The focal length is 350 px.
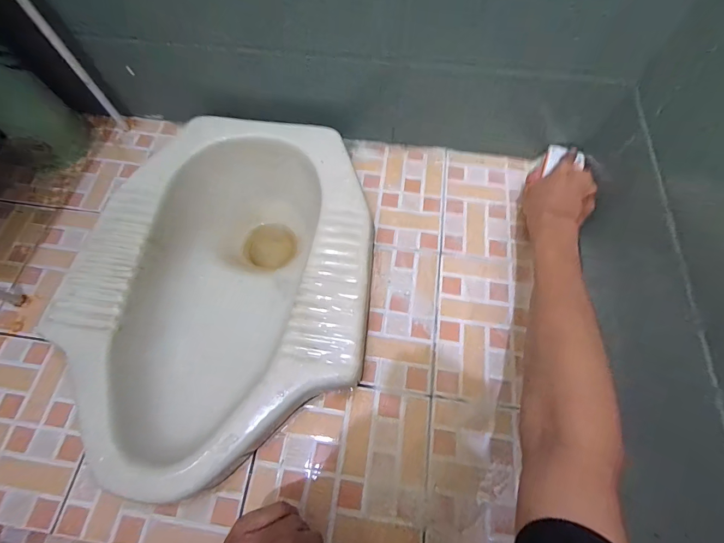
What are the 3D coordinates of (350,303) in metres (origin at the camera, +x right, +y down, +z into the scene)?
(-0.014, 0.039, 0.425)

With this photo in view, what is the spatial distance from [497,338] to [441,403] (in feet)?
0.382

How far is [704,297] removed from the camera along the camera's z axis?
39.3 centimetres

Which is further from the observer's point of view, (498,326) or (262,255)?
(262,255)

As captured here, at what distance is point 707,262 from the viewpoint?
39.1cm

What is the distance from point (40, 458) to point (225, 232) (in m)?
0.372

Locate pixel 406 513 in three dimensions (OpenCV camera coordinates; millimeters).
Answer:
(50, 268, 385)

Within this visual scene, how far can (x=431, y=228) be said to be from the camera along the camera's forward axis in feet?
1.747

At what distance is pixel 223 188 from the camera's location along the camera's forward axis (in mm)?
580

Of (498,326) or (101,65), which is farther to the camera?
(101,65)

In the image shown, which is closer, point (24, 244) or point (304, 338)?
point (304, 338)

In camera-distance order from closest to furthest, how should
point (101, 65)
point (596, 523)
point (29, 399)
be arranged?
point (596, 523), point (29, 399), point (101, 65)

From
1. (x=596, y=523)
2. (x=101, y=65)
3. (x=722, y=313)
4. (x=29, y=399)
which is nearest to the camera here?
(x=596, y=523)

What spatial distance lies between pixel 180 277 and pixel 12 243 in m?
0.275

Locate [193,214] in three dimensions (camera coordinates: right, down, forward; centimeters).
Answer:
(-26.7, -9.0, 54.8)

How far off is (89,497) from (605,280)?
702 mm

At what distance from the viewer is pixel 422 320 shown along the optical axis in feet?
1.551

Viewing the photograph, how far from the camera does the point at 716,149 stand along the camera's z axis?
0.379 meters

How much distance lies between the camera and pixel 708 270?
0.390 metres

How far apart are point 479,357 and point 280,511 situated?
287 mm

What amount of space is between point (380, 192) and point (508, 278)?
23.5cm

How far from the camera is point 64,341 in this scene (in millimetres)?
437

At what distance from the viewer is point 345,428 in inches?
16.49
